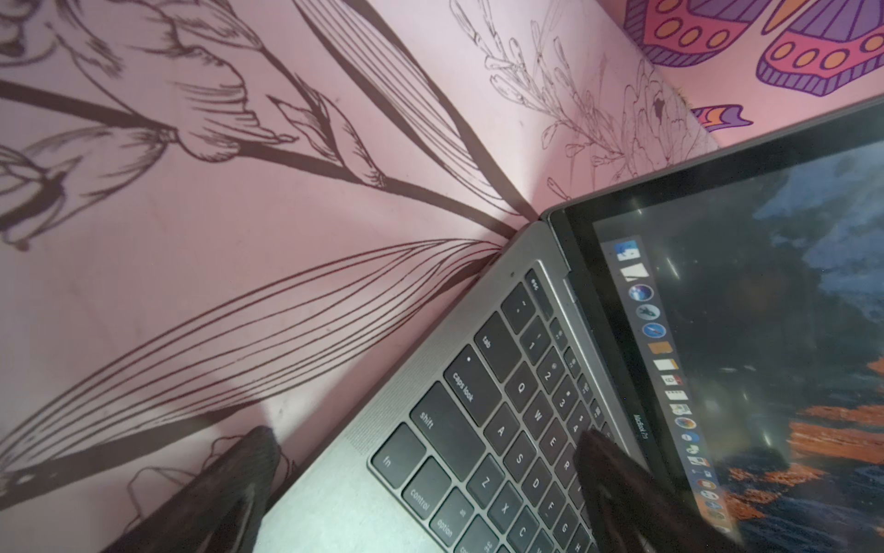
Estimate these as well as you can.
The fingertips would draw even with the laptop after a forward move of 5.5 centimetres.
Relative to my fingers, the laptop is on my right.
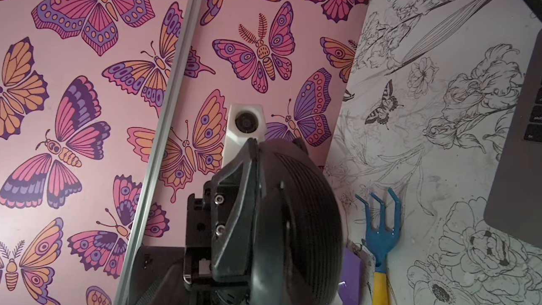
The fingertips would draw even with the fork after a forward move of 26.4 centimetres.
Relative to my fingers, the fork is on my right.
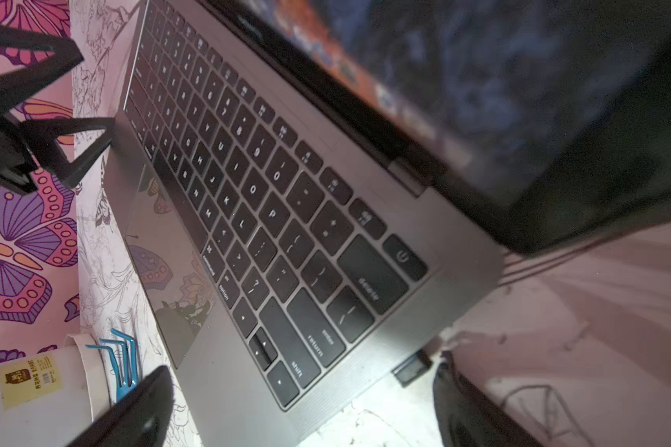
The fingertips would draw even with the laptop after a forward move of 4.9 centimetres.
Relative to my fingers, the laptop is on my right.
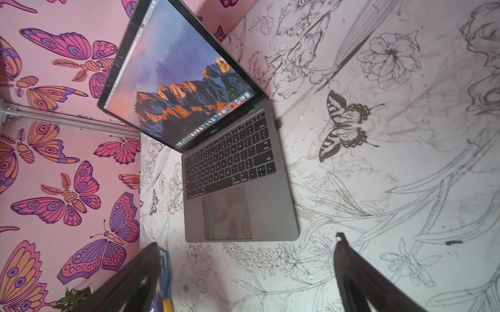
The fingertips would draw even with the laptop at (177, 89) after a forward move of 26.1 centimetres.
Relative to my fingers, the laptop at (177, 89) is on my left.
